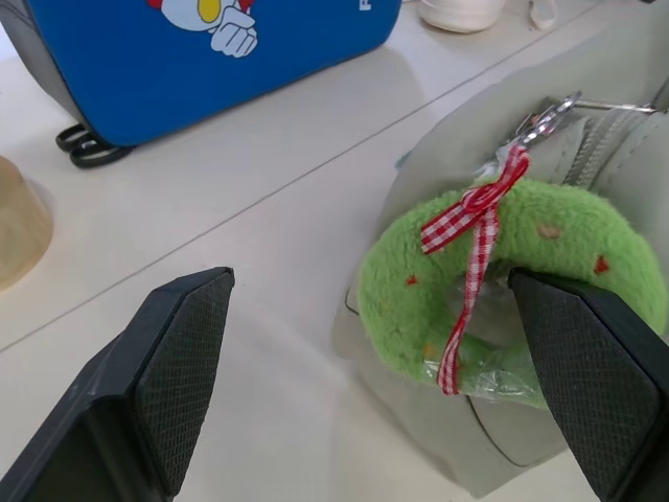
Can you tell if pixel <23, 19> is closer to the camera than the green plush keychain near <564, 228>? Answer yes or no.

no

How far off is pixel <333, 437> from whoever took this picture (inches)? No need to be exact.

About 8 inches from the camera.

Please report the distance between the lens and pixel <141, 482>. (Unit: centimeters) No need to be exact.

Maybe 6 centimeters.

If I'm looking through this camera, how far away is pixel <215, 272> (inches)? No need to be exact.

4 inches or so.

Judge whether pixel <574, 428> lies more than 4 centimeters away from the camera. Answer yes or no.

yes

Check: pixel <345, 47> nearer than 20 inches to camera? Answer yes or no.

yes

